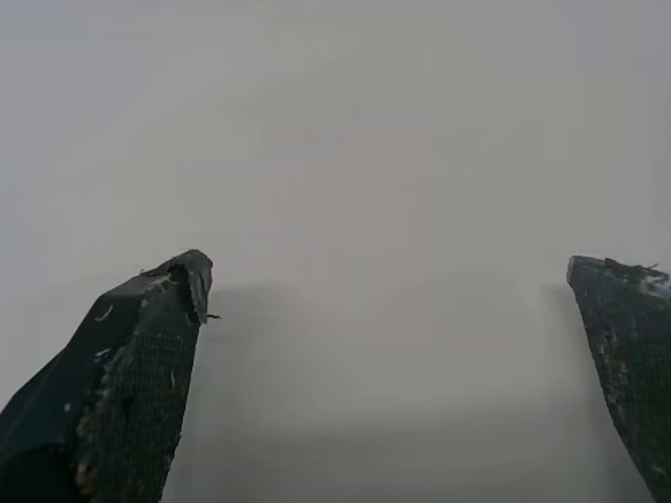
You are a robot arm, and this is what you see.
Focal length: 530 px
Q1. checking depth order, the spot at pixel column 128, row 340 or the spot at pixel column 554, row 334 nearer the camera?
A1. the spot at pixel column 128, row 340

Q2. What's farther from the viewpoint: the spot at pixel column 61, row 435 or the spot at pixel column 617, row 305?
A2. the spot at pixel column 617, row 305

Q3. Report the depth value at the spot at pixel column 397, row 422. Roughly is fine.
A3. 10 cm

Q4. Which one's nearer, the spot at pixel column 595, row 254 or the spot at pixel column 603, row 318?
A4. the spot at pixel column 603, row 318

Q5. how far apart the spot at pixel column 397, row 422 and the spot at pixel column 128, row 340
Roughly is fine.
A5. 5 cm

